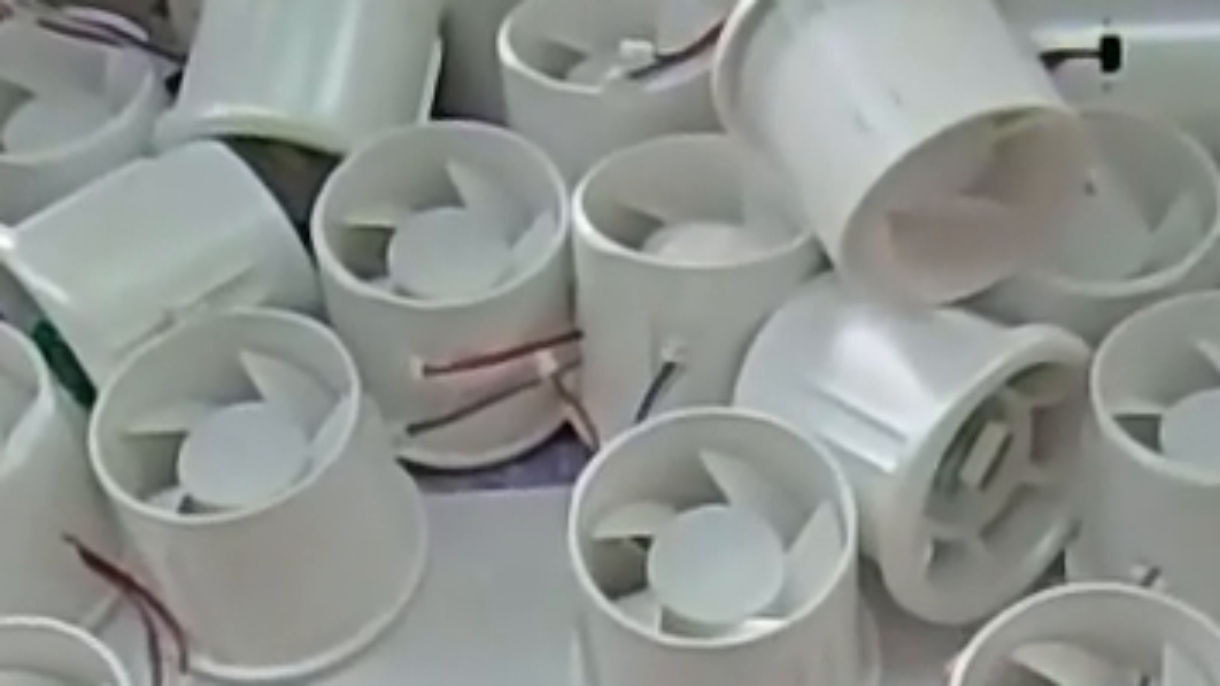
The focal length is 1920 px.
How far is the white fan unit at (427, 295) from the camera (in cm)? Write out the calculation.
Edge pixels: (442, 120), (442, 470)
Actual span ≈ 7.3 cm
Span in the image = 470 − 120 = 350 px
Depth = focal length × actual span / span in the image = 1920 × 7.3 / 350 = 40.0 cm
